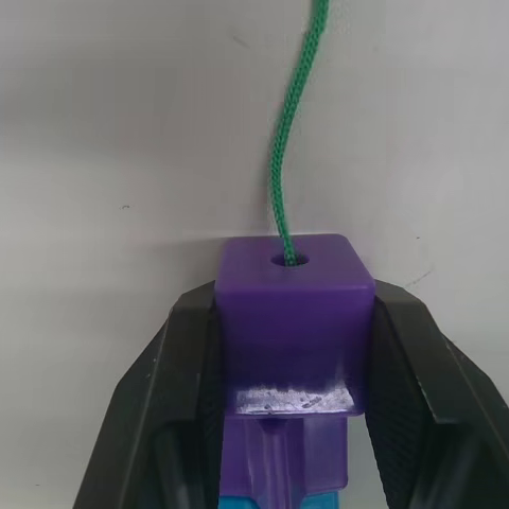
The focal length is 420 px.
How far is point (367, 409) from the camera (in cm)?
8.2
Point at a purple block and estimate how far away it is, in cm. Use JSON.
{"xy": [296, 322], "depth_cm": 7.7}
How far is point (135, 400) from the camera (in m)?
0.063
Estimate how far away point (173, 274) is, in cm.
10.0
